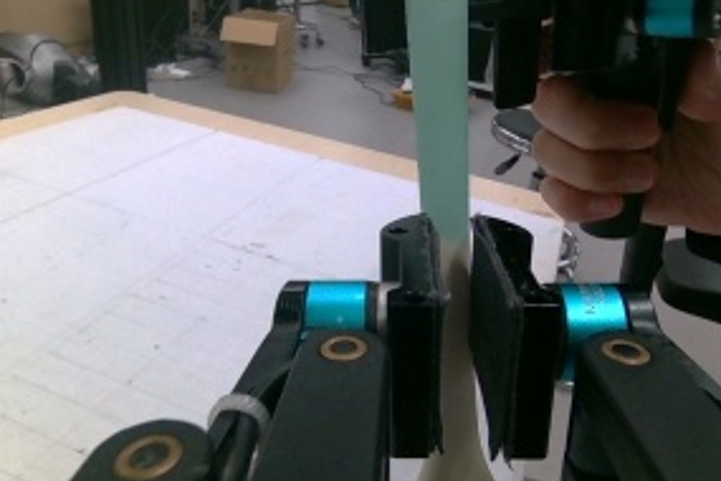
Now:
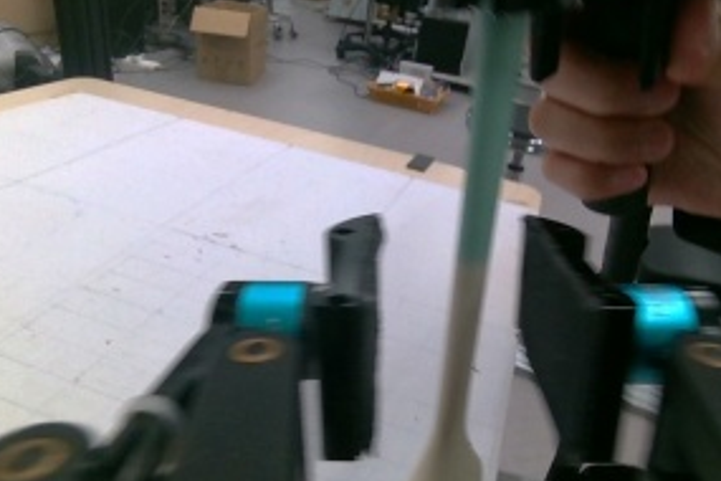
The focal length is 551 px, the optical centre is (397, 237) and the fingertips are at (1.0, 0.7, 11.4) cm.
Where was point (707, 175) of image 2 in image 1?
[713, 199]
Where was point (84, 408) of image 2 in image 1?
[136, 408]
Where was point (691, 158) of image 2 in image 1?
[700, 184]
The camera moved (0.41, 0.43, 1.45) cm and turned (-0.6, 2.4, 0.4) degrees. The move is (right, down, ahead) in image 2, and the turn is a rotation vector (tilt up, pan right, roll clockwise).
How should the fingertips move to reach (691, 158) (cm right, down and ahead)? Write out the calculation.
Same point in image 1: (700, 184)
Lens distortion: small, but the shift is too small to rely on once the turn is undone
Depth by eye ≈ 20.9 cm
Right of the camera = (x − centre x) × depth ÷ focal length = (691 − 397) × 20.9 ÷ 551 = 11.2 cm
Down from the camera = (y − centre y) × depth ÷ focal length = (158 − 237) × 20.9 ÷ 551 = -3.0 cm
Offset = (right, down, depth) − fingertips = (11.2, -3.0, 20.9) − (1.0, 0.7, 11.4) = (10.2, -3.7, 9.5) cm
If I closed now, would that point be between the fingertips? no
